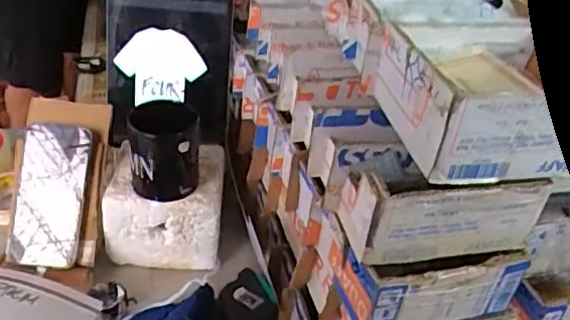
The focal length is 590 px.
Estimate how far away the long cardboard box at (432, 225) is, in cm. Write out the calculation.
Opposite edges: (337, 214), (536, 222)
Actual size ≈ 16.4 cm
Size in pixels = √((536 − 337)² + (222 − 214)²) = 199 px
Distance = focal length × actual size ÷ size in pixels = 590 × 16.4 ÷ 199 = 48.6 cm
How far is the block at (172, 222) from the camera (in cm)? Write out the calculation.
Opposite edges: (201, 145), (201, 270)
Actual size ≈ 16.6 cm
Size in pixels = 270 − 145 = 125 px
Distance = focal length × actual size ÷ size in pixels = 590 × 16.6 ÷ 125 = 78.4 cm
